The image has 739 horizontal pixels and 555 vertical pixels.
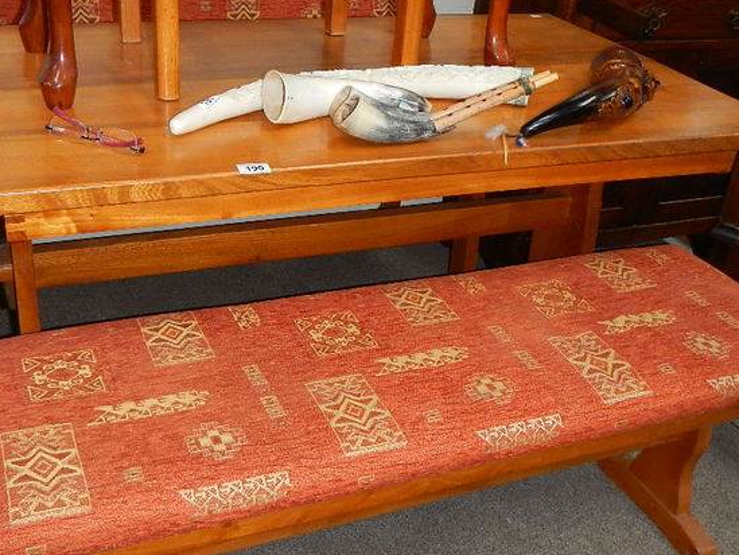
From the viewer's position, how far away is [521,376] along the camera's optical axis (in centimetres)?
119

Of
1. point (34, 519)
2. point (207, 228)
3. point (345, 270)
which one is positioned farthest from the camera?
point (345, 270)

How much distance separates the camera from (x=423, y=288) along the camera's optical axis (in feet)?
4.54

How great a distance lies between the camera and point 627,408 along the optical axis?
3.86 ft

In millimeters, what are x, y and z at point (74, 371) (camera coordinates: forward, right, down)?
(1103, -401, 127)

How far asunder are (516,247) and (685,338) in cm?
103

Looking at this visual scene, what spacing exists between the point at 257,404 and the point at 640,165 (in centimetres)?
70

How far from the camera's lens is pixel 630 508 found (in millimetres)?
1666

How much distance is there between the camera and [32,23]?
1.31 metres

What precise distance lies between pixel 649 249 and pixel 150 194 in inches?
38.2

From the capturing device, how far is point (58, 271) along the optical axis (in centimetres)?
139

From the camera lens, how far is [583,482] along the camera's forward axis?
1.72 meters

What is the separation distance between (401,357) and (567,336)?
271 millimetres

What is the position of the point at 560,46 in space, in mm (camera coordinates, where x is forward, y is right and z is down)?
(1642, 372, -451)

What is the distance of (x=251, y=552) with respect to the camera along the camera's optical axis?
1481 millimetres

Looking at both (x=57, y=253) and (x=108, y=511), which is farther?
(x=57, y=253)

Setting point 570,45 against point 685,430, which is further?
point 570,45

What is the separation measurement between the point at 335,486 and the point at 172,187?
0.42 meters

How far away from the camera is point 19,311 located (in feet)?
4.14

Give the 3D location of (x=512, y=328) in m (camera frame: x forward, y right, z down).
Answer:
(1.30, 0.22, 0.08)

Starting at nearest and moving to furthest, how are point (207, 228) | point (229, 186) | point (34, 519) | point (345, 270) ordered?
1. point (34, 519)
2. point (229, 186)
3. point (207, 228)
4. point (345, 270)

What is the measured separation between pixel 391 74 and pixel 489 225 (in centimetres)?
57

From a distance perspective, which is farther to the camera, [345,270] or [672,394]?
[345,270]
